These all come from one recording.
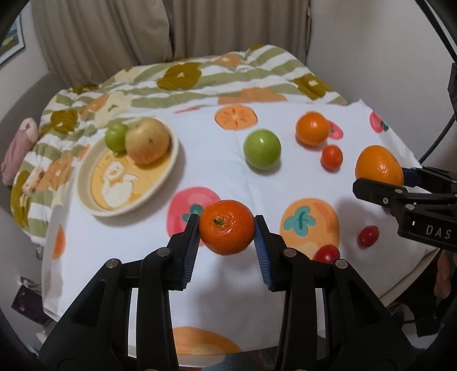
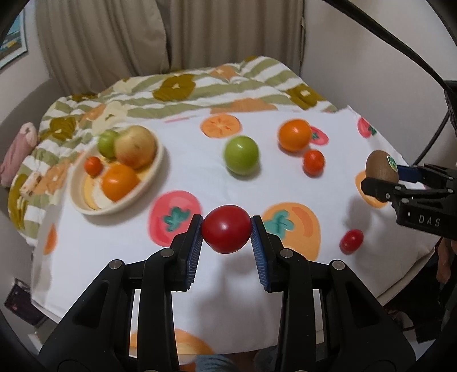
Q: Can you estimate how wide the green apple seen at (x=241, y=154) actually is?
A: ~2.0 in
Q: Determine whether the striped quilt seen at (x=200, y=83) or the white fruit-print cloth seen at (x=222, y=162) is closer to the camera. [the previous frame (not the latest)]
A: The white fruit-print cloth
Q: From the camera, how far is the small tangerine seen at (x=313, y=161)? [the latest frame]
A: ~9.6 in
